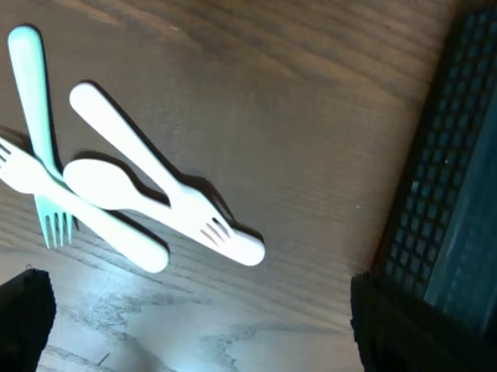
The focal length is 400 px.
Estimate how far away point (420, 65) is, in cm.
30.5
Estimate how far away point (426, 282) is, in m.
0.235
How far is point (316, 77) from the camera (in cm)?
30.3
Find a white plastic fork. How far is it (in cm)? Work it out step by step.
Location: (196, 211)
Endpoints: (73, 89), (227, 244)
Size in the image = sqrt((227 - 73)^2 + (244 - 89)^2) = 218 px
Physical size ≈ 16.0 cm
Depth = focal length * physical size / size in the image = 400 * 16.0 / 218 = 29.4 cm
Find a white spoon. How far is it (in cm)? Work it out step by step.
Location: (99, 181)
Endpoints: (66, 165), (260, 262)
Size in the image = sqrt((260 - 66)^2 + (262 - 165)^2) = 217 px
Physical size ≈ 16.0 cm
Depth = focal length * physical size / size in the image = 400 * 16.0 / 217 = 29.5 cm
